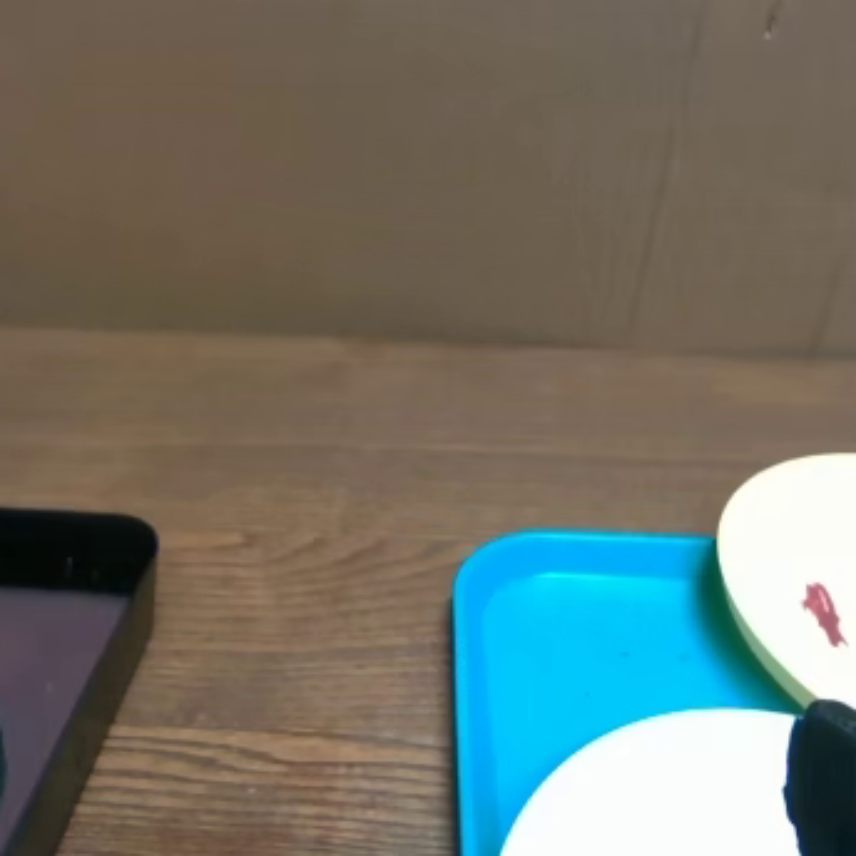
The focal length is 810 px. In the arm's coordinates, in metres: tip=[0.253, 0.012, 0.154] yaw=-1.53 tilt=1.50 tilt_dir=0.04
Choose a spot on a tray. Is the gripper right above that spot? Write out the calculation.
Tray: at (556, 660)
Where the gripper would land: below the picture
Gap right in the picture ≈ 0.071 m
Gap up in the picture ≈ 0.179 m
Picture right, in the arm's axes = (cos(yaw), sin(yaw)) = (cos(-1.53), sin(-1.53)) = (0.041, -0.999)
Picture up, in the arm's axes = (-sin(yaw), cos(yaw)) = (0.999, 0.041)
Move = gap right × picture right + gap up × picture up = 0.071 × (0.041, -0.999) + 0.179 × (0.999, 0.041) = (0.182, -0.064) m
New position = tip + move = (0.253, 0.012) + (0.182, -0.064) = (0.435, -0.052) m
Distance to move = √(0.182² + (-0.064)²) = 0.193 m
Lined up (within 0.02 m)? 0.193 ≥ 0.02, so no
